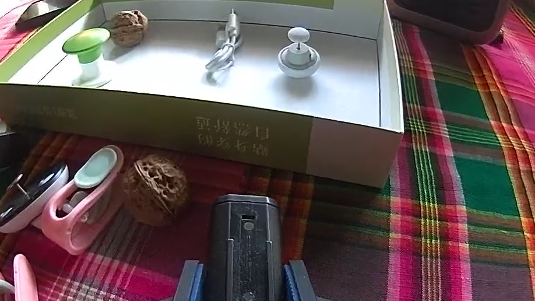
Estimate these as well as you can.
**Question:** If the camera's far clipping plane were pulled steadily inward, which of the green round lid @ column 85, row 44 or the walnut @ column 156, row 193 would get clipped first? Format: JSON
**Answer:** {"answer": "the green round lid"}

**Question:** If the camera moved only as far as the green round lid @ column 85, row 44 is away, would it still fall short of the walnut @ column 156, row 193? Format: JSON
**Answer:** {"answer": "no"}

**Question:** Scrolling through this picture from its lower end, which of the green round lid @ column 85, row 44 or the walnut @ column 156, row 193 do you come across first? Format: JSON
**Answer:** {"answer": "the walnut"}

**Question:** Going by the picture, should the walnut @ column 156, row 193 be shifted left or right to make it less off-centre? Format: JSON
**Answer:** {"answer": "right"}

